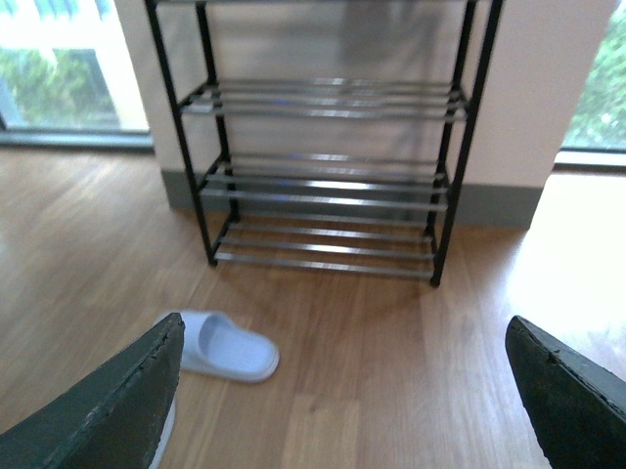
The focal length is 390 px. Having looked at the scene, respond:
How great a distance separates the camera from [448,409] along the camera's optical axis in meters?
0.59

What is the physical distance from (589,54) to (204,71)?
0.72 m

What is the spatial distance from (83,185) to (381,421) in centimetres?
99.7

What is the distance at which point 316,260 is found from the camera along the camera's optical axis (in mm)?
842

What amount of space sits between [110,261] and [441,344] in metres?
0.71

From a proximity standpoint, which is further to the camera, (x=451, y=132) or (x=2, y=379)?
(x=451, y=132)

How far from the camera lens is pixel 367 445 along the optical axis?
1.819 ft

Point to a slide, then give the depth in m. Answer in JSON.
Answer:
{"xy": [229, 347], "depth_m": 0.645}

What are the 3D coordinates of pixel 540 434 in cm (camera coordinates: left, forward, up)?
(-5.0, 8.5, -4.3)

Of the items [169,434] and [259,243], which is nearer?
[169,434]

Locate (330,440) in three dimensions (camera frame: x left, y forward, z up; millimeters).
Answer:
(-24, 560, -291)

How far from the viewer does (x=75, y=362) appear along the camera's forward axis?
67.6 cm

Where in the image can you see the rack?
[333, 176]

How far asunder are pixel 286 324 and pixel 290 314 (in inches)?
0.95

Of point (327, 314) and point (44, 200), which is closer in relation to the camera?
point (327, 314)

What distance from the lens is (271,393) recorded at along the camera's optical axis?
61.5 centimetres

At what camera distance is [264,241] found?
0.89m

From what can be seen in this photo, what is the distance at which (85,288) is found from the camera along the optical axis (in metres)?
0.80

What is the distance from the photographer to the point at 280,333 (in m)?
0.70
